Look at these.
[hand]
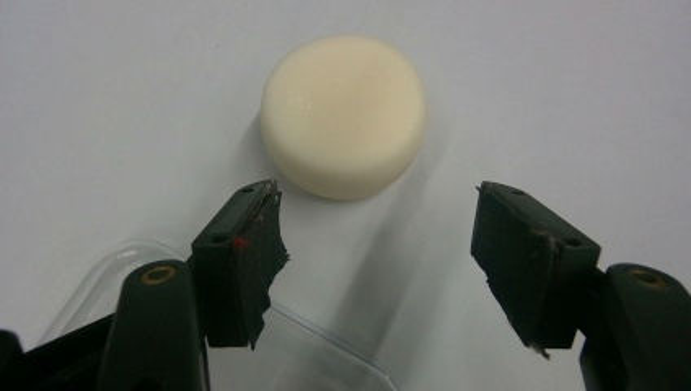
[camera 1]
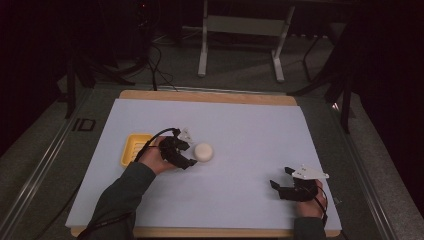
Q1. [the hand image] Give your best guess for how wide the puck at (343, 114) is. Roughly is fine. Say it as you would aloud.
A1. Six centimetres.

